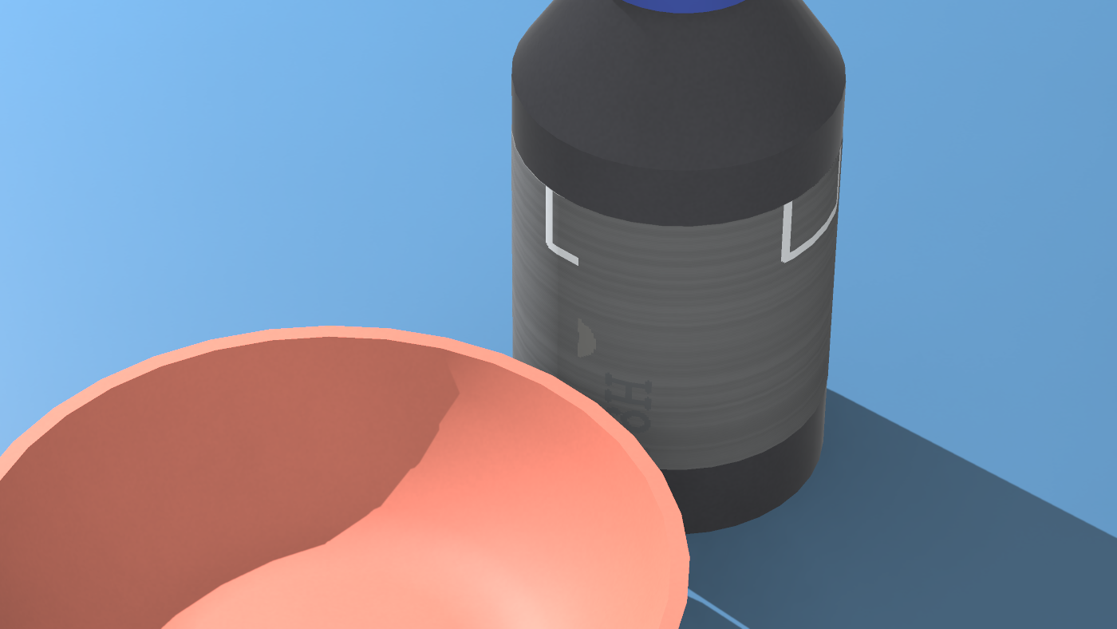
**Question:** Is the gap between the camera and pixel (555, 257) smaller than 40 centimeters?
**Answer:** no

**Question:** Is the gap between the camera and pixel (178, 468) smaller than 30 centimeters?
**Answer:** no

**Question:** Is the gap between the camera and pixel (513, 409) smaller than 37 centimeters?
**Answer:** no

